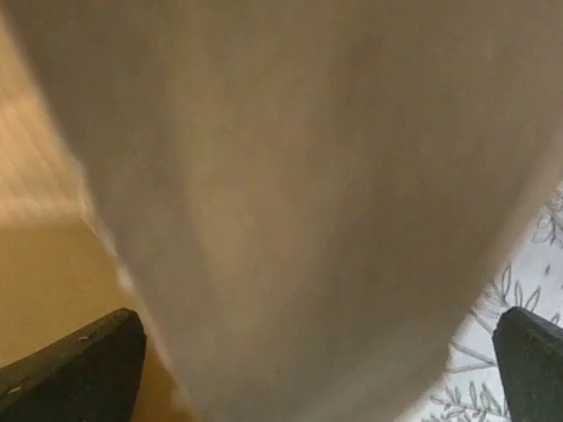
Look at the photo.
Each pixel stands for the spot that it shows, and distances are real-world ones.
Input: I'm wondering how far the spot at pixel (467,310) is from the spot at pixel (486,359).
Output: 1.4 cm
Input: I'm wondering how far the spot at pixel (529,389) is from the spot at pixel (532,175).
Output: 5.9 cm
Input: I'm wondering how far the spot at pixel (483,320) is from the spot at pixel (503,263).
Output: 1.6 cm
